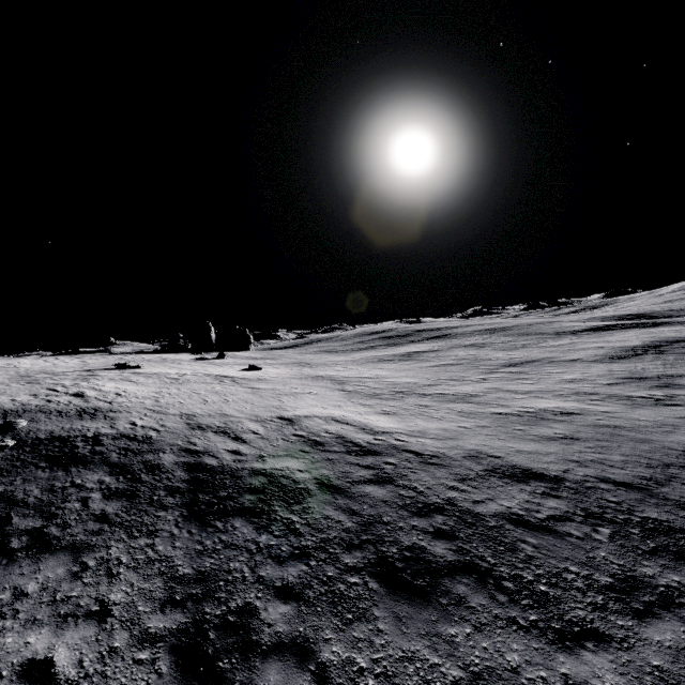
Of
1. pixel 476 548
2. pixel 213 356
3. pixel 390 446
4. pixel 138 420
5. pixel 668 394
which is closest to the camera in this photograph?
pixel 476 548

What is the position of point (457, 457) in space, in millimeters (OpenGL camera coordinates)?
(4519, -4519, -13453)

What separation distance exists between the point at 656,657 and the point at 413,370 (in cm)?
3099

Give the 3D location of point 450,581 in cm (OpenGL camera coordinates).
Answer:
(237, -527, -755)

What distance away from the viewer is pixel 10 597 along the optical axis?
6969 mm

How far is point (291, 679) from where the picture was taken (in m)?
5.71

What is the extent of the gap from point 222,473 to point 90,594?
16.4 feet

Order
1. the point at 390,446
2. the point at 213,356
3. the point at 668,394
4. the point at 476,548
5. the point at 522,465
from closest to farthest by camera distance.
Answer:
the point at 476,548
the point at 522,465
the point at 390,446
the point at 668,394
the point at 213,356

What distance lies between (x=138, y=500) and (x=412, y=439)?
10.6m

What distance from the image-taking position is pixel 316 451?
14.0m

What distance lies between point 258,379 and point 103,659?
81.3ft

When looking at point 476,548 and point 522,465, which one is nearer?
point 476,548

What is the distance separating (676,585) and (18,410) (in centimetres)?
2381

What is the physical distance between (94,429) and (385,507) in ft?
41.9

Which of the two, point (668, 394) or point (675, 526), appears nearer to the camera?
point (675, 526)

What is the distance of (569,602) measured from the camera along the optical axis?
689cm

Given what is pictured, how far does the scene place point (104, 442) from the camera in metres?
13.6

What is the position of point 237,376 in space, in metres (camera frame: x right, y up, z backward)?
(-9.98, -3.19, -32.41)

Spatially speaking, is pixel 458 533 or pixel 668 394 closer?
pixel 458 533

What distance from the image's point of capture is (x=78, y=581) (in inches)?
293

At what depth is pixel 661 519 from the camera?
9078 mm

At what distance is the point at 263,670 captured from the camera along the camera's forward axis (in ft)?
19.2

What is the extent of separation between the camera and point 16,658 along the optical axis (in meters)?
5.87
